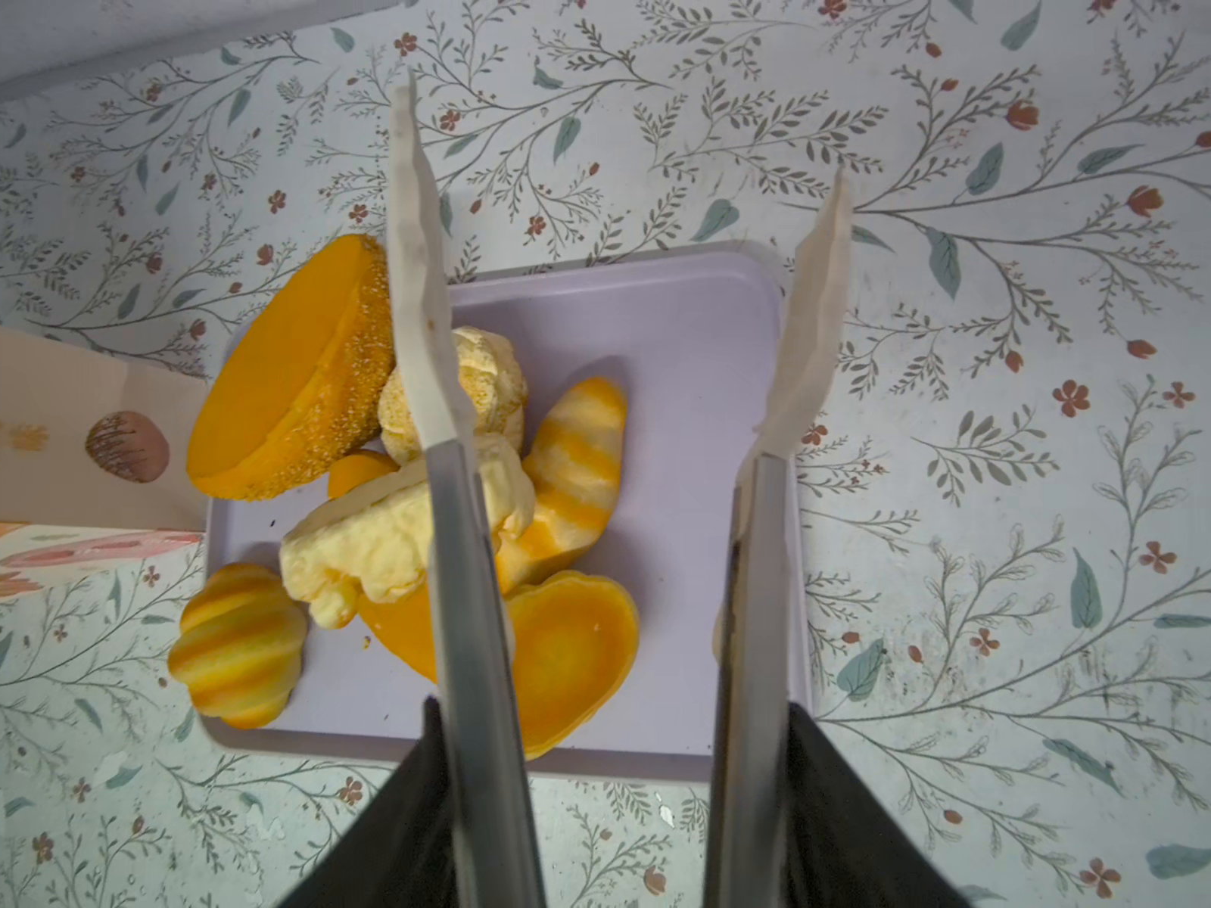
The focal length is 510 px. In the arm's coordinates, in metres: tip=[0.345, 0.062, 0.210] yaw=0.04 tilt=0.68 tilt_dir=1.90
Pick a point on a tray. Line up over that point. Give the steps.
Tray: pixel (668, 326)
Where the gripper would land: (700, 604)
Offset right in the picture ≈ -0.014 m
Offset up in the picture ≈ 0.151 m
Picture right, in the arm's axes = (cos(yaw), sin(yaw)) = (cos(0.04), sin(0.04)) = (0.999, 0.040)
Picture up, in the arm's axes = (-sin(yaw), cos(yaw)) = (-0.040, 0.999)
Move = offset right · picture right + offset up · picture up = -0.014 · (0.999, 0.040) + 0.151 · (-0.040, 0.999) = (-0.020, 0.150) m
New position = tip + move = (0.345, 0.062) + (-0.020, 0.150) = (0.325, 0.212) m
Length of the move = √((-0.020)² + 0.150²) = 0.151 m
Lined up before the move (within 0.02 m)? 0.151 ≥ 0.02, so no
